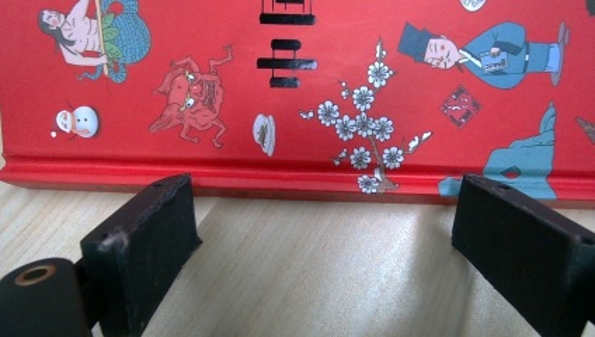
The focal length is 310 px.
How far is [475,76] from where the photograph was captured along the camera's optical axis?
0.303 feet

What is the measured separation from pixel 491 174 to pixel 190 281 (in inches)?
3.91

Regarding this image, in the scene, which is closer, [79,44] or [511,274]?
[511,274]

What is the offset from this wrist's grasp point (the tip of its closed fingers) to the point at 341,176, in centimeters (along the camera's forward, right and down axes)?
(-2.0, 0.4, -0.5)

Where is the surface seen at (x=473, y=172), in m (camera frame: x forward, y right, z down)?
(0.094, 0.054, 0.001)

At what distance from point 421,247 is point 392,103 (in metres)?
0.05

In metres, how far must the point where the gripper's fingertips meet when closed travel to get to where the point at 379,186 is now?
0.03

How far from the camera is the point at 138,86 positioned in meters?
0.09

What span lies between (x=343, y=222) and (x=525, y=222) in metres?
0.05

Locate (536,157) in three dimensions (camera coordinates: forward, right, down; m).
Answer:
(0.093, 0.074, -0.003)

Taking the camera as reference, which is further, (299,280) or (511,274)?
(299,280)

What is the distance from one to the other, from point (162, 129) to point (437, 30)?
9.0 centimetres

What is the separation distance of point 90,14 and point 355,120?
0.09 meters

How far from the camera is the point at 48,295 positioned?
1.83 inches

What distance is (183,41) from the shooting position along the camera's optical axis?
93 millimetres

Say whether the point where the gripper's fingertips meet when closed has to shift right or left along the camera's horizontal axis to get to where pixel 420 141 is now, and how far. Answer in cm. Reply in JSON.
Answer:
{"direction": "right", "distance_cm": 2.8}

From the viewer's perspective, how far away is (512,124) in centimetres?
9.3

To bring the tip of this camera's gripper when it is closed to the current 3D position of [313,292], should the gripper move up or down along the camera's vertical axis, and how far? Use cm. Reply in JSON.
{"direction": "down", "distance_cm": 3.1}

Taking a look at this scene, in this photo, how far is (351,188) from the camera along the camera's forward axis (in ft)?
0.30

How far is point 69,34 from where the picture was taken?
0.306 ft

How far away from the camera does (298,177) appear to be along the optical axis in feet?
0.31

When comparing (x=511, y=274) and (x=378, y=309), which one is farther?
(x=378, y=309)

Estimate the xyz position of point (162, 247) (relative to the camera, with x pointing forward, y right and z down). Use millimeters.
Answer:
(69, -31, 18)

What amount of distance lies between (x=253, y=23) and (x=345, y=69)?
0.03 meters

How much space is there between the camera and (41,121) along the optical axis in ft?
0.31
